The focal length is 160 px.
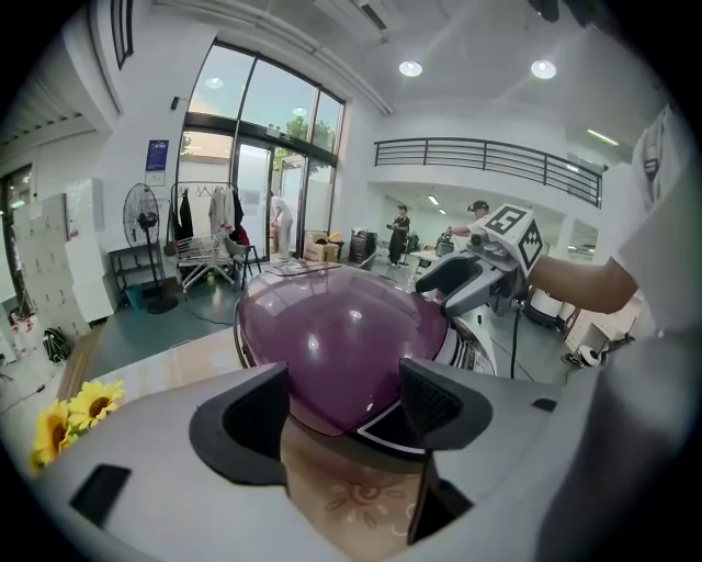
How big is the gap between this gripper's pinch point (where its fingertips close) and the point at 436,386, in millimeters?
63

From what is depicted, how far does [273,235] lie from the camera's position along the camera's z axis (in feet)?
11.01

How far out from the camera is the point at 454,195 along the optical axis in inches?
158.61

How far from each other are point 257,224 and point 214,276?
1.36 meters

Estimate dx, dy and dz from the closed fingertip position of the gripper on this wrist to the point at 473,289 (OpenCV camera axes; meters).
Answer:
(0.144, -0.045, 0.060)

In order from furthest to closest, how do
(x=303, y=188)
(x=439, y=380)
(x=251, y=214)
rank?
(x=303, y=188) → (x=251, y=214) → (x=439, y=380)

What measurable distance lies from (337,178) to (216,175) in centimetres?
286.2

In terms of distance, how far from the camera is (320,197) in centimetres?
392.1

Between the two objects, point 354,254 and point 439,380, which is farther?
point 354,254

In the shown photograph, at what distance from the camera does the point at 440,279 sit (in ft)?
0.84

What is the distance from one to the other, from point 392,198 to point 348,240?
279.1 centimetres

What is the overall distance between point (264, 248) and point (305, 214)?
49.57 inches

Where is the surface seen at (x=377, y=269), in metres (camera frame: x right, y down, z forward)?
(0.787, -0.313, 4.100)

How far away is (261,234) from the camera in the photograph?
3.13m

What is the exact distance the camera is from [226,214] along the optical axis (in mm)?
2026

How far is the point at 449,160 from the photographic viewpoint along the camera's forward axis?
3.24 meters

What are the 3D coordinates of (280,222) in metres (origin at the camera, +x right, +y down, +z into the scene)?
(-1.390, -1.257, 3.246)

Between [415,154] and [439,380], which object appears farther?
[415,154]

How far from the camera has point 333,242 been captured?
13.069 ft

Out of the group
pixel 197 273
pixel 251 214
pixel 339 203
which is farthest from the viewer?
pixel 339 203

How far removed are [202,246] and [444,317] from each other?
316.8 centimetres

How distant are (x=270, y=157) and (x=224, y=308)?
291.9cm

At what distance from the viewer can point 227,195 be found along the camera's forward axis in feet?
6.47

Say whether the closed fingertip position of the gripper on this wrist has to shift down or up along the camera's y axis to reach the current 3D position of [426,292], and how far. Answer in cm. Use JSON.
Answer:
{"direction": "up", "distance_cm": 3.5}

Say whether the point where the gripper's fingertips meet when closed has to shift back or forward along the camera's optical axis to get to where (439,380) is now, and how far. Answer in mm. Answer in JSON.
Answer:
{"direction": "back", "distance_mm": 56}

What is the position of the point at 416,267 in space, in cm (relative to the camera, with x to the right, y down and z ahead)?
(102.3, -21.5, 231.9)

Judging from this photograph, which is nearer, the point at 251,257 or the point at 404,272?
the point at 251,257
